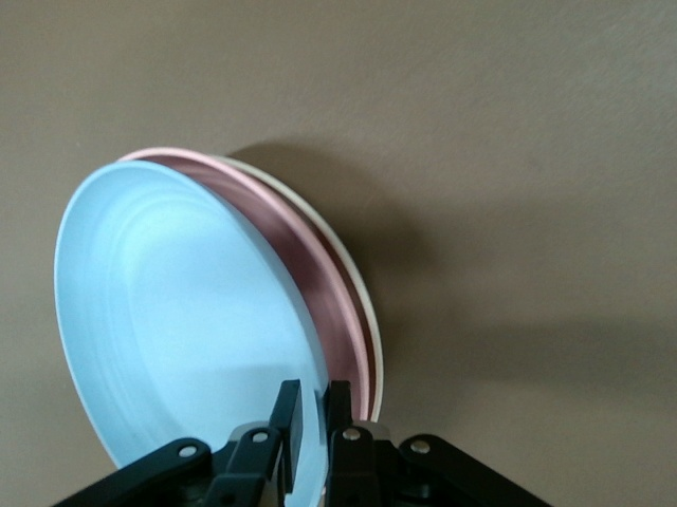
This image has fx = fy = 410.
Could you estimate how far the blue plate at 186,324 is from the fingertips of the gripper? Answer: Approximately 3.6 in.
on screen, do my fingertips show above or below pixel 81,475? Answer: Above.
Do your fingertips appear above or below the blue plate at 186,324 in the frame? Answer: Below.
